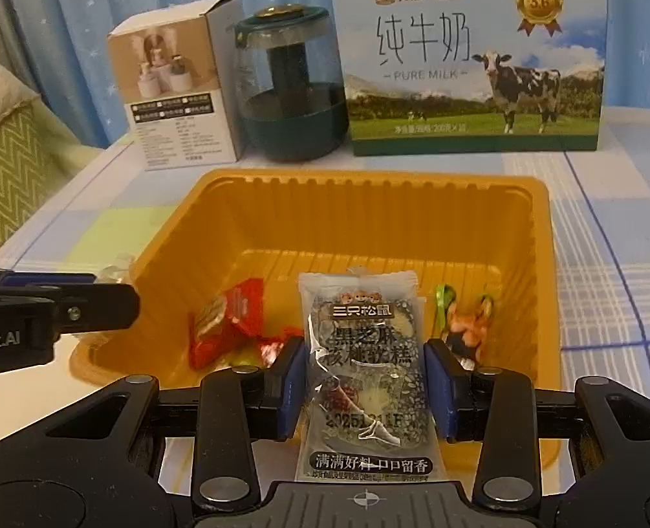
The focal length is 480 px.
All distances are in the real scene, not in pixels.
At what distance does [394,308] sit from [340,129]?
41.4 centimetres

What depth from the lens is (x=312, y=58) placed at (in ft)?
1.637

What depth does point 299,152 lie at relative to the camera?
0.521 metres

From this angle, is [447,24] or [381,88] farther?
[381,88]

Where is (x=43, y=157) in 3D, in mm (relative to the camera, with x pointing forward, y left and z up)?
(1100, 745, 264)

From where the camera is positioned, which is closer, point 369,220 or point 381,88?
point 369,220

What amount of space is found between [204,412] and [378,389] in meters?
0.061

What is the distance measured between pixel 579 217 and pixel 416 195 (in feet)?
0.528

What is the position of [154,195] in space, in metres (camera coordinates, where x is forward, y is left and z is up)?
(0.534, 0.199, 0.076)

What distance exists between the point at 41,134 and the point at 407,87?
3.565ft

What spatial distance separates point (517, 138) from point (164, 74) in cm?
39.8

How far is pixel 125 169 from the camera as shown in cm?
60.4

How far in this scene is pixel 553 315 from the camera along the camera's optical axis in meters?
0.232

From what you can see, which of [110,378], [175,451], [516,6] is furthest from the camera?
[516,6]

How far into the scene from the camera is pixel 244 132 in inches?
22.65

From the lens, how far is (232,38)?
52.1 centimetres

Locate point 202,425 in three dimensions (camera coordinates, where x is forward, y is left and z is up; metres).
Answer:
(0.078, 0.021, -0.027)

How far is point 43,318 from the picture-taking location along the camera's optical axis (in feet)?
0.392

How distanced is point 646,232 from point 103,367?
42.8 centimetres

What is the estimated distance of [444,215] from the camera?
342mm

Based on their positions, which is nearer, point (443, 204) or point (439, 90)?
point (443, 204)

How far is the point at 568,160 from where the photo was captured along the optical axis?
0.454 m

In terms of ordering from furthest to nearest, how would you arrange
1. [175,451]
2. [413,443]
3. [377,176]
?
[377,176] → [175,451] → [413,443]
